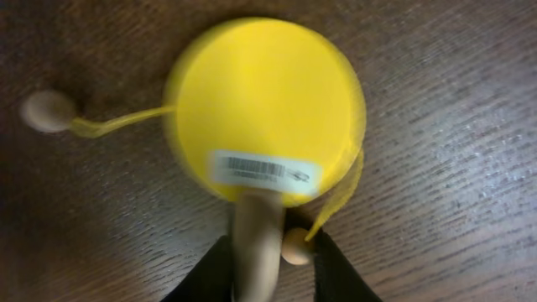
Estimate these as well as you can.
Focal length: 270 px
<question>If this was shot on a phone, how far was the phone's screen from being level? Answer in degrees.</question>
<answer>21°</answer>
